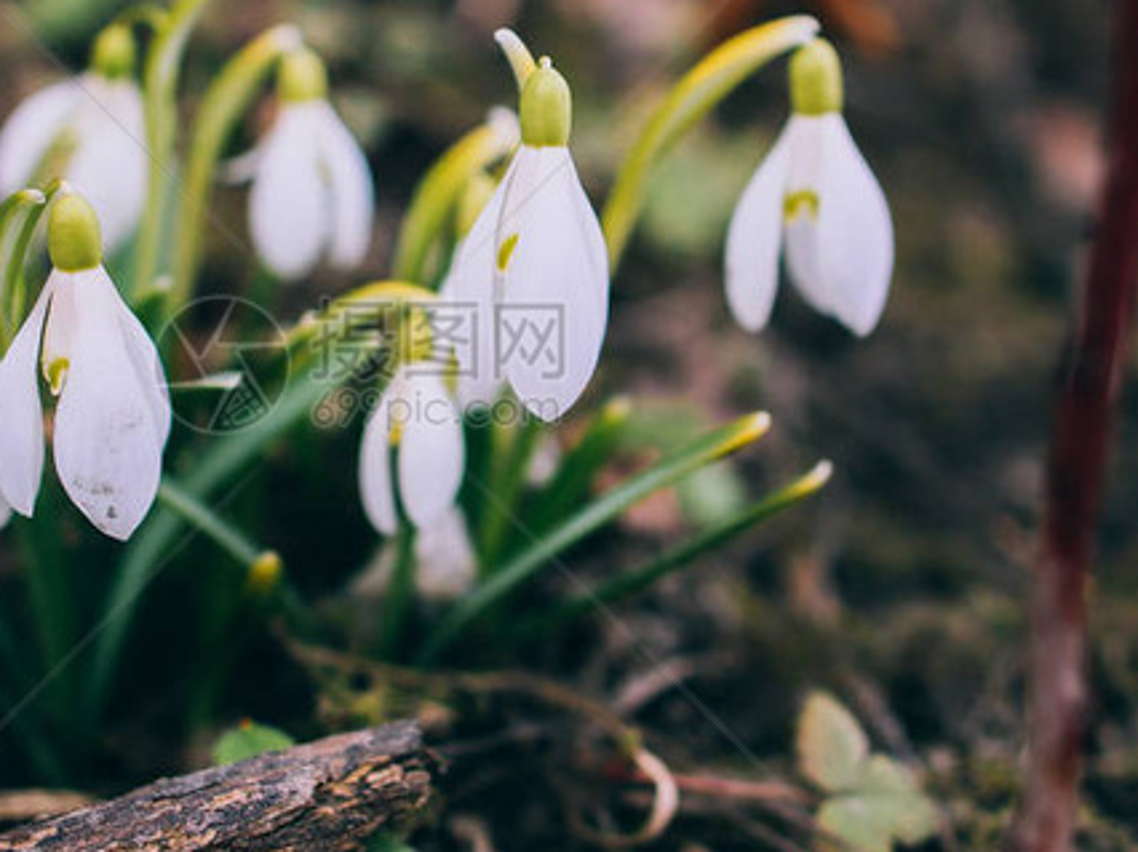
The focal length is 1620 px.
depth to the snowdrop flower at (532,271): 132 millimeters
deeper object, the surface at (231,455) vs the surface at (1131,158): The surface at (231,455)
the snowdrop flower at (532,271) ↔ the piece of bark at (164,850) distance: 56 millimeters
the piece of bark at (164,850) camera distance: 133 millimeters
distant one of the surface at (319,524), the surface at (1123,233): The surface at (319,524)
